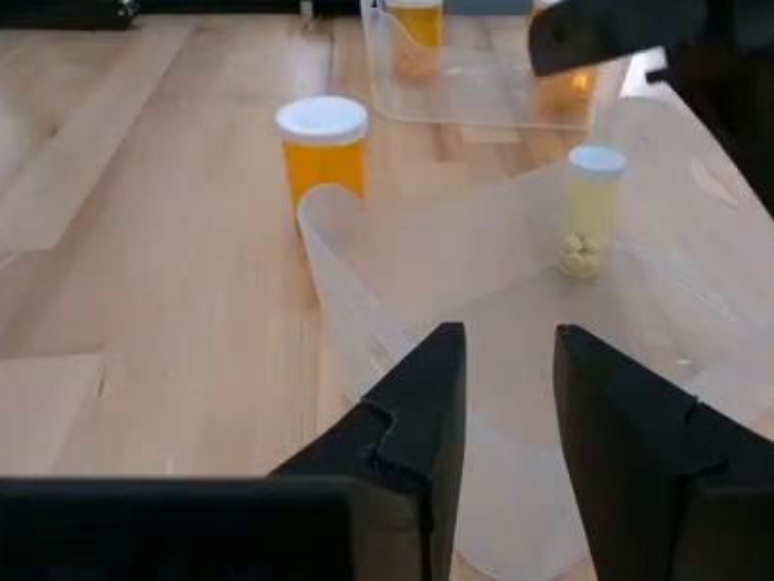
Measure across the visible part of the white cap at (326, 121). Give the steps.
Real span ≈ 4.4 cm
Edges: (278, 121), (367, 121)
Span in the image = 367 - 278 = 89 px
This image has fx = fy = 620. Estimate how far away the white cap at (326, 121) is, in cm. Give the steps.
Distance from the camera = focal length · real span / span in the image = 620 · 4.4 / 89 = 30.7 cm
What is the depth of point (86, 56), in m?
0.543
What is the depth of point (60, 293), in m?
0.294
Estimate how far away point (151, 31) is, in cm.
60.5
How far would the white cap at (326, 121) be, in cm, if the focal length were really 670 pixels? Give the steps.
Distance from the camera = focal length · real span / span in the image = 670 · 4.4 / 89 = 33.1 cm
